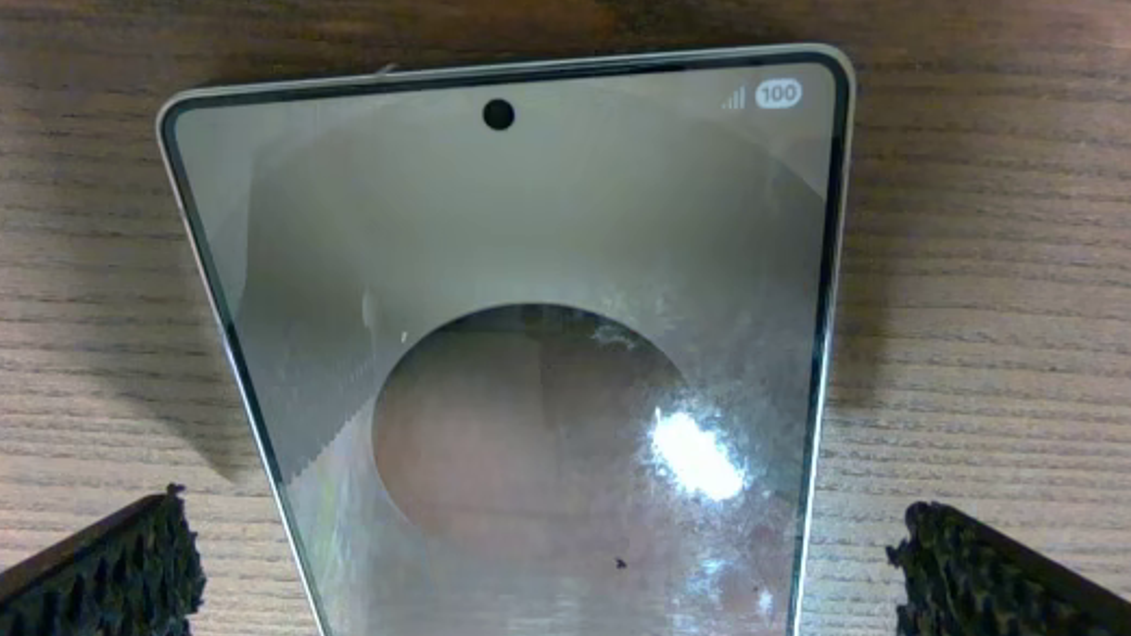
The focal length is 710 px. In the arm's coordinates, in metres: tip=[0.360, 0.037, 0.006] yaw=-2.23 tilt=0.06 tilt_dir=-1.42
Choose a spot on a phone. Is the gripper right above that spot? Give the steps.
Phone: at (519, 246)
Where the gripper would land: (555, 467)
Error right in the image ≈ -0.005 m
Error up in the image ≈ 0.036 m
Image right, in the arm's axes = (cos(yaw), sin(yaw)) = (cos(-2.23), sin(-2.23)) = (-0.612, -0.790)
Image up, in the arm's axes = (-sin(yaw), cos(yaw)) = (0.790, -0.612)
Move = error right × image right + error up × image up = -0.005 × (-0.612, -0.790) + 0.036 × (0.790, -0.612) = (0.032, -0.018) m
New position = tip + move = (0.360, 0.037) + (0.032, -0.018) = (0.392, 0.019) m
Distance to move = √(0.032² + (-0.018)²) = 0.037 m
Lined up (within 0.02 m)? 0.037 ≥ 0.02, so no
